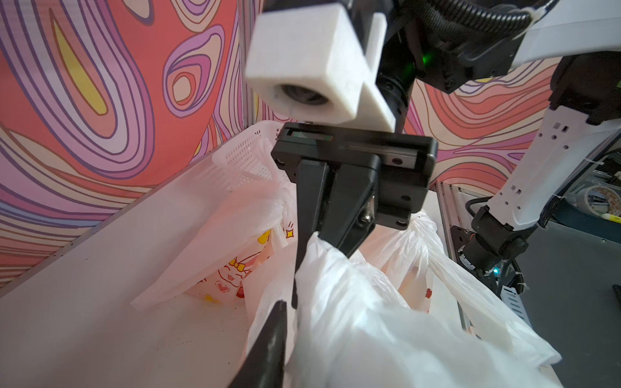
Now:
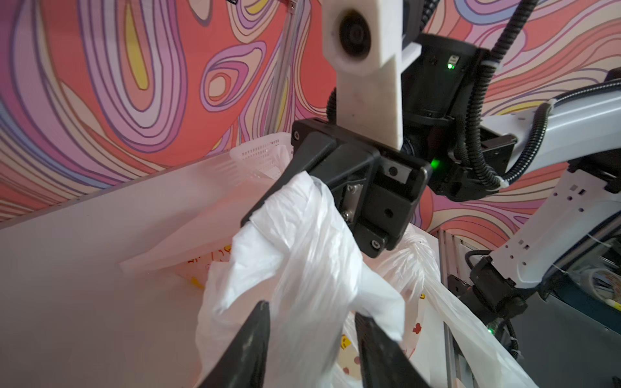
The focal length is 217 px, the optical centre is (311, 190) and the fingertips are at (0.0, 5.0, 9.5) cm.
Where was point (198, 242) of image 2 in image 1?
[204, 264]
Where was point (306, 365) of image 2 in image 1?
out of view
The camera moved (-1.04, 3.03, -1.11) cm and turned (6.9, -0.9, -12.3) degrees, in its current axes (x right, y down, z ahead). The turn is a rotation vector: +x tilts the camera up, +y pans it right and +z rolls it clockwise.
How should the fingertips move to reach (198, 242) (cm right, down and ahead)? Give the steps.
Same point in image 1: (204, 264)
Lens distortion: small, but non-square pixels can throw off triangulation
Depth ≈ 30.5 cm
Right of the camera ≈ -15.9 cm
Down from the camera ≈ 6.9 cm
Offset = (right, down, depth) - fingertips = (-15.9, 6.9, 30.5) - (0.0, 5.0, 9.5) = (-15.9, 1.9, 21.0) cm
Between the fingers? no
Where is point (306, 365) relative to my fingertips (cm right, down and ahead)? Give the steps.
Same point in image 1: out of view, so can't triangulate
Depth ≈ 9.0 cm
Right of the camera ≈ -0.2 cm
Down from the camera ≈ 6.8 cm
Offset = (right, down, depth) - fingertips = (-0.2, 6.8, 9.0) - (0.0, 5.0, 9.5) = (-0.2, 1.8, -0.5) cm
Between the fingers? maybe
